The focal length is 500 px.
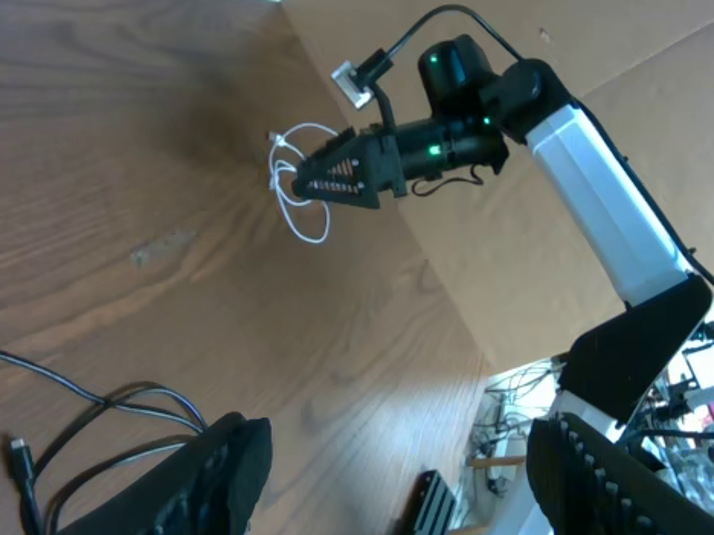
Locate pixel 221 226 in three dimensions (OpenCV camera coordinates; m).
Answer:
(-0.152, -0.047, 0.580)

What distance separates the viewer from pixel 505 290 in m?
0.92

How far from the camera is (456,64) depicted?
489 millimetres

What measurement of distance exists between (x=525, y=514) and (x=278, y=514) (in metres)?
0.23

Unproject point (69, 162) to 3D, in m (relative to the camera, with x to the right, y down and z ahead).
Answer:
(-0.257, -0.095, 0.468)

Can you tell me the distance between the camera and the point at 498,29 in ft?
2.47

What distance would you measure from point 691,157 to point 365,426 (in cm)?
62.7

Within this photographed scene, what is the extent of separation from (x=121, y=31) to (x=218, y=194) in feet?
0.68

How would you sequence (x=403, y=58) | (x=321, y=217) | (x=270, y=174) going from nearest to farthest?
1. (x=270, y=174)
2. (x=321, y=217)
3. (x=403, y=58)

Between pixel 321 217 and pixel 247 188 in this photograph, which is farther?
pixel 321 217

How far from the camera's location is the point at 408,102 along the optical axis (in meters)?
0.86

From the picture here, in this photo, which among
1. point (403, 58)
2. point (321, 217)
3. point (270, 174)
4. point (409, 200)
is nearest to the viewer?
point (270, 174)

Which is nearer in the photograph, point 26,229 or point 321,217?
point 26,229

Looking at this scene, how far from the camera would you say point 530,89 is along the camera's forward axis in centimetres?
42.4

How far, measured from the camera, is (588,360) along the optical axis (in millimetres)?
384

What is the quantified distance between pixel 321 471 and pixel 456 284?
1.655 ft

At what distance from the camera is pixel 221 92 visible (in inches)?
26.40

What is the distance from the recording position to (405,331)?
0.79m

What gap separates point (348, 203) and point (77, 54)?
0.32 metres

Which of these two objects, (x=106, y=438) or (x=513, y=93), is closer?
(x=106, y=438)

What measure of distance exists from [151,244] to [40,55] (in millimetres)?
202

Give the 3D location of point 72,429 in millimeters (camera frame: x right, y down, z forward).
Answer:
(-209, 120, 384)

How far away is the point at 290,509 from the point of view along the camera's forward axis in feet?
1.64
